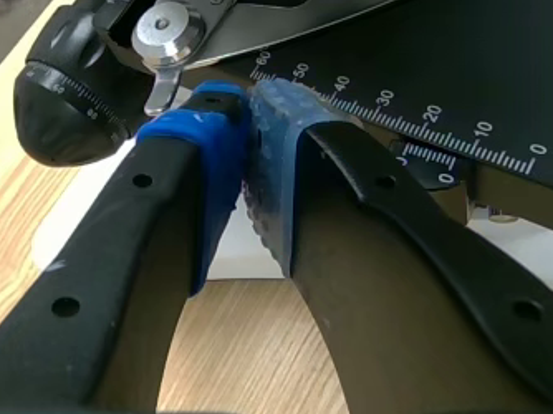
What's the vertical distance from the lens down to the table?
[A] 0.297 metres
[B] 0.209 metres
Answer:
A
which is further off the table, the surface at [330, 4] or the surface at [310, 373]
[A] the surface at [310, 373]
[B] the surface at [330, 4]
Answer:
B
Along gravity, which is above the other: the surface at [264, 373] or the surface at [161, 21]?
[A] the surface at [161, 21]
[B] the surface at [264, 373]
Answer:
A
